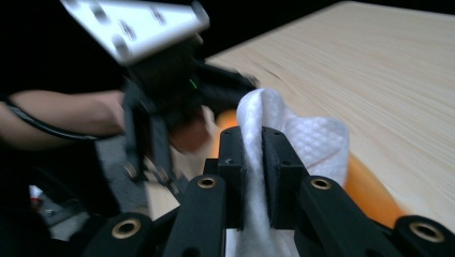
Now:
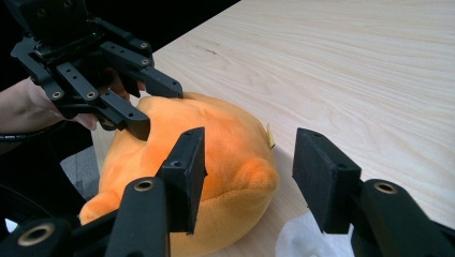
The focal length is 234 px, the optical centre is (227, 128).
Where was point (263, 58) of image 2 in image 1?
[335, 97]
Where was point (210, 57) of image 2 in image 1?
[272, 80]
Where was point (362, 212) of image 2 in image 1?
on the gripper
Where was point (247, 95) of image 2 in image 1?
hidden
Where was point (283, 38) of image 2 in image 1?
[359, 77]
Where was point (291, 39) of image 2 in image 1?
[368, 80]
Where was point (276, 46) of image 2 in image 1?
[350, 85]
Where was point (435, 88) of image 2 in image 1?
out of view
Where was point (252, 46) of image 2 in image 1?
[321, 79]
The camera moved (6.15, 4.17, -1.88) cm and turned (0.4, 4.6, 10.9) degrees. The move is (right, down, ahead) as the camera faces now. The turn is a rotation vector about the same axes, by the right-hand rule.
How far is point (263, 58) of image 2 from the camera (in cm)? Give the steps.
Match in image 1: (335, 97)
Lens distortion: small
Without the rotation = (335, 97) rotated by (-0.4, -4.6, -10.9) degrees = (306, 82)
Disparity in x = 306 - 263 = 43 px
Pixels from centre = 306 - 227 = 79 px
Depth = (focal length · move right - pixels from centre · move ahead) / disparity = (234 · 6.15 - 79 · (-1.88)) / 43 = (1439.1 - (-148.52)) / 43 = 1587.62 / 43 = 36.9 cm
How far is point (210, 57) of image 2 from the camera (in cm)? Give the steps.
Match in image 1: (272, 80)
Lens distortion: small
Without the rotation = (272, 80) rotated by (-0.4, -4.6, -10.9) degrees = (243, 76)
Disparity in x = 243 - 210 = 33 px
Pixels from centre = 243 - 227 = 16 px
Depth = (focal length · move right - pixels from centre · move ahead) / disparity = (234 · 6.15 - 16 · (-1.88)) / 33 = (1439.1 - (-30.08)) / 33 = 1469.18 / 33 = 44.5 cm
